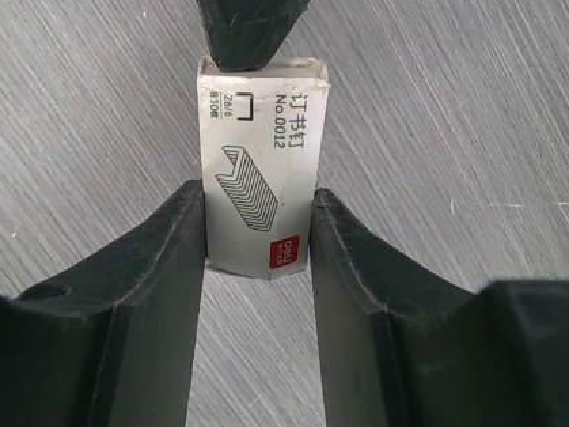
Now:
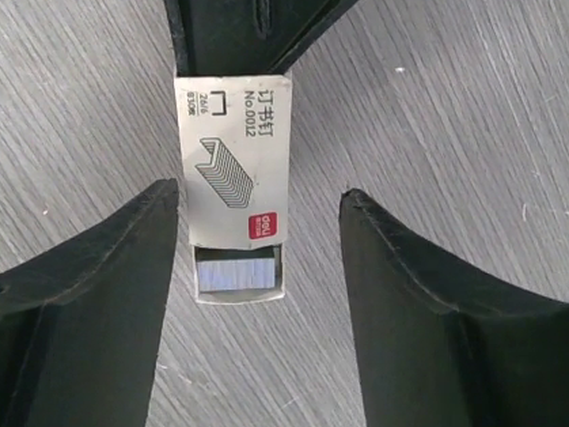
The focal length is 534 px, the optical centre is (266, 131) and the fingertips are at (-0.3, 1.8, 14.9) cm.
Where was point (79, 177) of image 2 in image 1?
[44, 200]
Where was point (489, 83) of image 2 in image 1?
[408, 92]
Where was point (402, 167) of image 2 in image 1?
[338, 173]
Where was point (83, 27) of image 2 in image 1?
[41, 65]
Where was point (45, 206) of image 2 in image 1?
[14, 228]
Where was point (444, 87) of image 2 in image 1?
[368, 99]
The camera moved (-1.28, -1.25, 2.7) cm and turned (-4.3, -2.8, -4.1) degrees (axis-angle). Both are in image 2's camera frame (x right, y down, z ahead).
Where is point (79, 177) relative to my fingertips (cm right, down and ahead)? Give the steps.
Same point in image 1: (44, 200)
Lens distortion: small
Without the rotation = (44, 200) rotated by (4.3, 2.8, 4.1) degrees = (72, 144)
Parallax in y = 144 − 177 = -33 px
Pixels from centre = 144 − 131 = 13 px
Depth = (focal length × move down − pixels from centre × move ahead) ÷ parallax = (534 × (-1.25) − 13 × 2.7) ÷ (-33) = (-667.5 − 35.1) ÷ (-33) = -702.6 ÷ (-33) = 21.3 cm
Right of the camera = (x − centre x) × depth ÷ focal length = (79 − 266) × 21.3 ÷ 534 = -7.5 cm
Down from the camera = (y − centre y) × depth ÷ focal length = (177 − 131) × 21.3 ÷ 534 = 1.8 cm
From the fingertips = (right, down, depth) − fingertips = (-7.5, 1.8, 21.3) − (-0.3, 1.8, 14.9) = (-7.2, 0.0, 6.4) cm
Between the fingers? no
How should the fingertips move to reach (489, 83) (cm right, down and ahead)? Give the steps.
Same point in image 1: (408, 92)
Lens distortion: small
Without the rotation = (408, 92) rotated by (4.3, 2.8, 4.1) degrees = (441, 62)
Parallax in x = 441 − 489 = -48 px
Pixels from centre = 441 − 266 = 175 px
Depth = (focal length × move right − pixels from centre × move ahead) ÷ parallax = (534 × (-1.28) − 175 × 2.7) ÷ (-48) = (-683.52 − 472.5) ÷ (-48) = -1156.02 ÷ (-48) = 24.1 cm
Right of the camera = (x − centre x) × depth ÷ focal length = (489 − 266) × 24.1 ÷ 534 = 10.1 cm
Down from the camera = (y − centre y) × depth ÷ focal length = (83 − 131) × 24.1 ÷ 534 = -2.2 cm
From the fingertips = (right, down, depth) − fingertips = (10.1, -2.2, 24.1) − (-0.3, 1.8, 14.9) = (10.4, -4.0, 9.2) cm
Between the fingers? no
